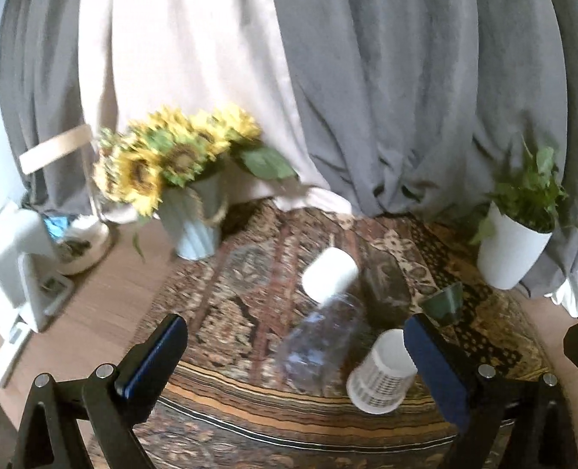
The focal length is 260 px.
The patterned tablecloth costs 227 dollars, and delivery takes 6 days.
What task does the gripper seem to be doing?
Picking up or arranging tabletop items
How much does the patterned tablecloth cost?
The patterned tablecloth costs 227 dollars.
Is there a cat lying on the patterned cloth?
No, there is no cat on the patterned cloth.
Please tell me the depth of the small green cup seen at column 444, row 303 as seen from the camera. Give it in centimetres. Just the number.
32.0
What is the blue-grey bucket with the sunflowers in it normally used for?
A bucket like that is normally used for holding flowers or carrying things such as water.
